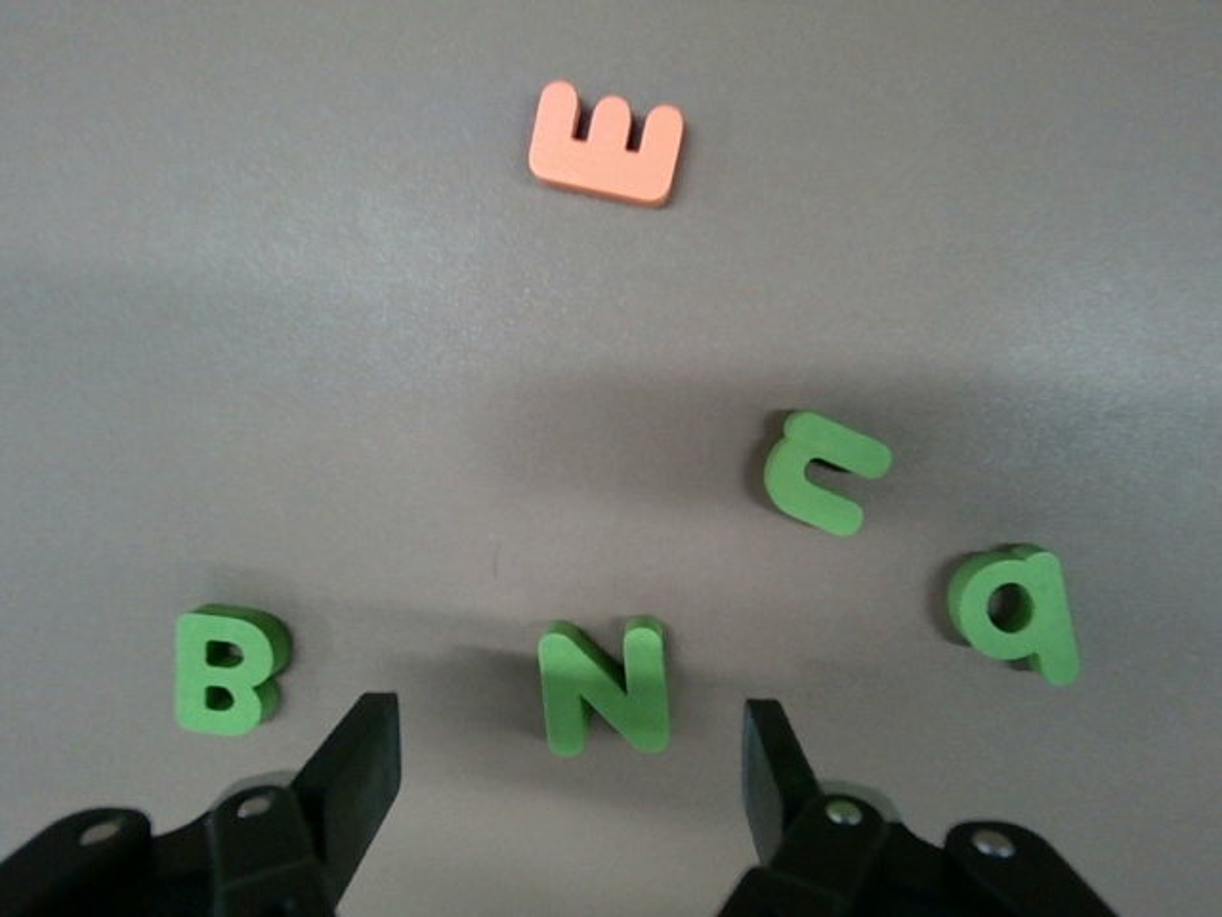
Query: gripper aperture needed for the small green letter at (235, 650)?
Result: 0.026 metres
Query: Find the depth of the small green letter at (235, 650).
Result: 0.189 metres
